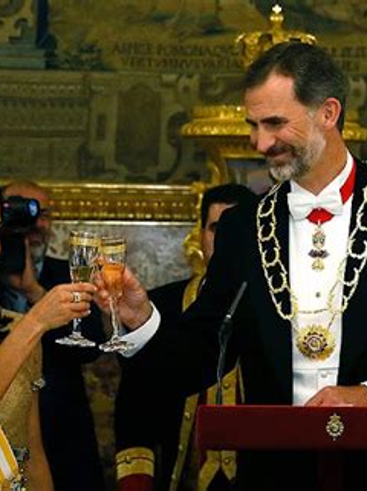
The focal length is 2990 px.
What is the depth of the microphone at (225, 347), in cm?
722.8
